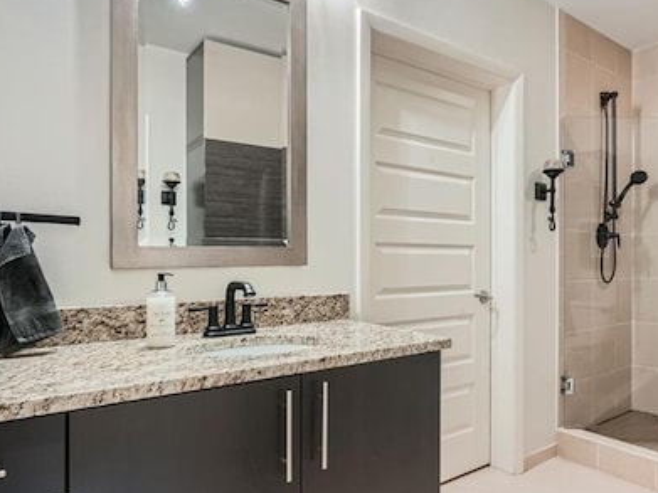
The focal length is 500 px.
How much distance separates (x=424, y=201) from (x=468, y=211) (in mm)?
315

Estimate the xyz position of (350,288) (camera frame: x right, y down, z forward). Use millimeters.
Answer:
(98, 170, 2024)

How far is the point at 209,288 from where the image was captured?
1.76 metres

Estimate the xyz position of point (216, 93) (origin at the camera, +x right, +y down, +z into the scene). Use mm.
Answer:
(-377, -533, 1838)

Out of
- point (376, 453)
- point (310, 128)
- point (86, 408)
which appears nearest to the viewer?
point (86, 408)

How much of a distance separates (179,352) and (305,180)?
0.80m

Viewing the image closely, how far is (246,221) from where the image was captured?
1.85 metres

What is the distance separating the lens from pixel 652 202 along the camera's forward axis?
295 cm

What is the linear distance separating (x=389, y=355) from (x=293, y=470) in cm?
38

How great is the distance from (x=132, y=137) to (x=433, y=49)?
1399 millimetres

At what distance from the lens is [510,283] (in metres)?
2.58

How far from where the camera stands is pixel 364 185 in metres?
2.04

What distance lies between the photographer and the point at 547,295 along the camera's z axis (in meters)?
2.72

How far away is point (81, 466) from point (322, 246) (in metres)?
1.11

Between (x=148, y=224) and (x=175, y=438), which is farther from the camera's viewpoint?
(x=148, y=224)

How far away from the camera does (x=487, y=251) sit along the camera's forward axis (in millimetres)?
2683

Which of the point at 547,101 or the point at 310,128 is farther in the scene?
the point at 547,101

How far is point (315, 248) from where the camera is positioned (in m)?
1.96

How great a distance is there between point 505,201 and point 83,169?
1.95 meters

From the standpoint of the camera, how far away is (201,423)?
45.7 inches

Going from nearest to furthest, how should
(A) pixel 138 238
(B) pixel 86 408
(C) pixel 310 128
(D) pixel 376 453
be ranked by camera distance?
(B) pixel 86 408 < (D) pixel 376 453 < (A) pixel 138 238 < (C) pixel 310 128

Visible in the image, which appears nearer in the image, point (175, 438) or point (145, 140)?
point (175, 438)

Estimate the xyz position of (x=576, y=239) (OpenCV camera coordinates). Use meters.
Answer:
(1.52, -0.04, 2.86)
